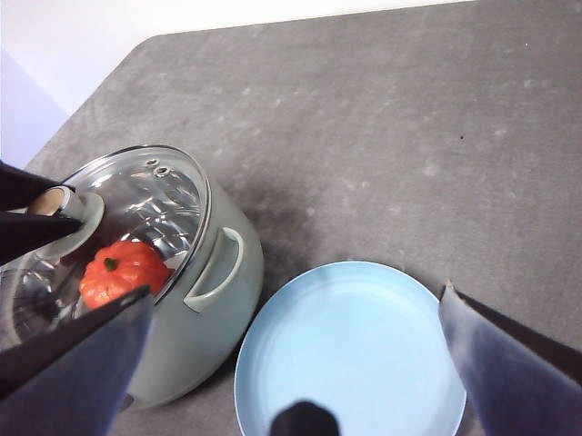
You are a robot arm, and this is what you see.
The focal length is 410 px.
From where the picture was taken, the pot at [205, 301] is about 0.323 meters away.
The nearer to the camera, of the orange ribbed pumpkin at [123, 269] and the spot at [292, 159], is the orange ribbed pumpkin at [123, 269].
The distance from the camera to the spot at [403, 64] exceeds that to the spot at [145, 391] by 0.523 meters.
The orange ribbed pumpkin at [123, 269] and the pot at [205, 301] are 0.118 meters apart.
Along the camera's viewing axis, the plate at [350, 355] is 0.372 meters out.
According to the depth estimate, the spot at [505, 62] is 0.519 meters from the camera.
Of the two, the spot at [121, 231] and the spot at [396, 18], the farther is the spot at [396, 18].
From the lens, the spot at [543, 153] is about 0.425 meters away.
